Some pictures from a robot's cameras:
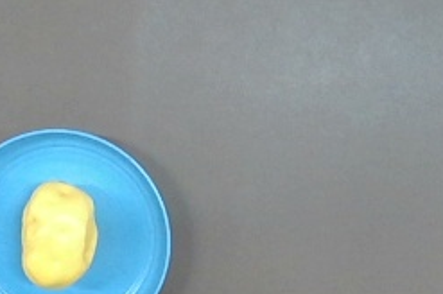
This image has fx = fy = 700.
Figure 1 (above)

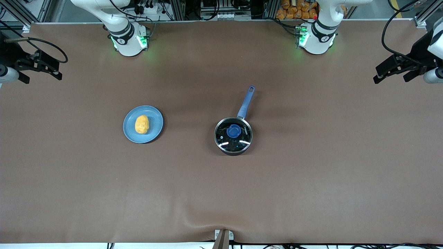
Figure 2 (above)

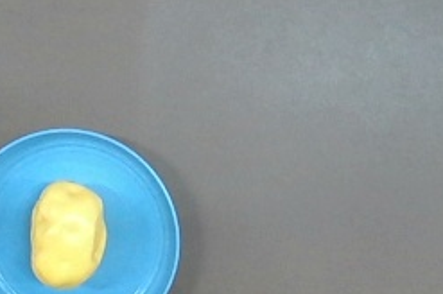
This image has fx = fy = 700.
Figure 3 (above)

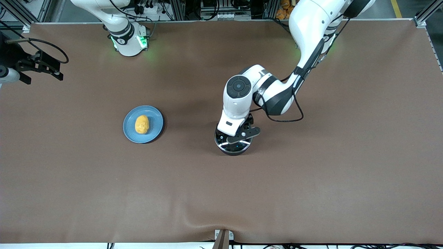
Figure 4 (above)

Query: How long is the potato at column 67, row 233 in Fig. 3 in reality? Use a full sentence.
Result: Along its longest axis, the potato at column 67, row 233 in Fig. 3 measures 9.2 cm.
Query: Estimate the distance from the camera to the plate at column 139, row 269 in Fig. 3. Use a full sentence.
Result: The plate at column 139, row 269 in Fig. 3 appears at a camera distance of 63.8 cm.
